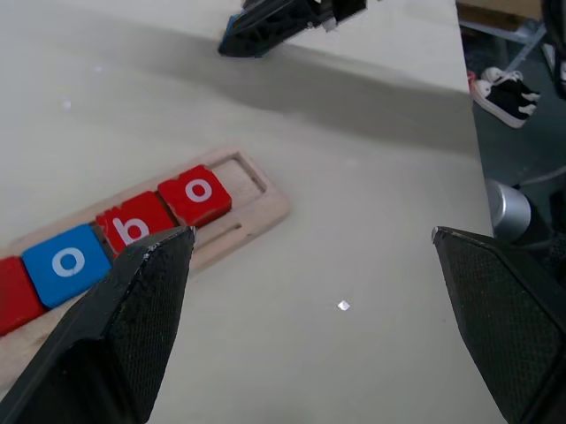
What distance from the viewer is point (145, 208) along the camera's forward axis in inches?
6.88

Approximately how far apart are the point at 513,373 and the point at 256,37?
0.238 m

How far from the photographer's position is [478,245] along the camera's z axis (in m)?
0.080

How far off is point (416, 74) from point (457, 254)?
0.787 feet

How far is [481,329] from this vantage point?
0.078 meters

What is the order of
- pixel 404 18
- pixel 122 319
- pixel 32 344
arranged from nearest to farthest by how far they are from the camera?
pixel 122 319 → pixel 32 344 → pixel 404 18

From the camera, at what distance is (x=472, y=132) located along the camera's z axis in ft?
0.861

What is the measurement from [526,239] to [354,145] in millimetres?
244

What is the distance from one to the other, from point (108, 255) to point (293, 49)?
0.650 feet

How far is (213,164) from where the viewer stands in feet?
0.650

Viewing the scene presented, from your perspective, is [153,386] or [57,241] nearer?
[153,386]

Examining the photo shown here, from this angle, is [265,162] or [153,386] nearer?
[153,386]

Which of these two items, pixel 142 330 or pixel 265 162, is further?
pixel 265 162

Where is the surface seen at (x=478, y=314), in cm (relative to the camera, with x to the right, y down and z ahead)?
(4.5, 2.3, 7.9)

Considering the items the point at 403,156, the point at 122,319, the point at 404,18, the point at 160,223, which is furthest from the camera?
the point at 404,18

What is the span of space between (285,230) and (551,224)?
314 mm

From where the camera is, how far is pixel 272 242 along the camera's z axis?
0.596ft

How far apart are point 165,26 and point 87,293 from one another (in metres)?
0.243

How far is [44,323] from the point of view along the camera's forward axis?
14.5 centimetres

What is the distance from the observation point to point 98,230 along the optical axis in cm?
16.9

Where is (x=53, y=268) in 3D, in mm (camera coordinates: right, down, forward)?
(-102, 25, 154)

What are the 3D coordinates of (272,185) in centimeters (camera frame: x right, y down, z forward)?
(-0.6, -1.6, 19.7)

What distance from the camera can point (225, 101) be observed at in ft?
0.732
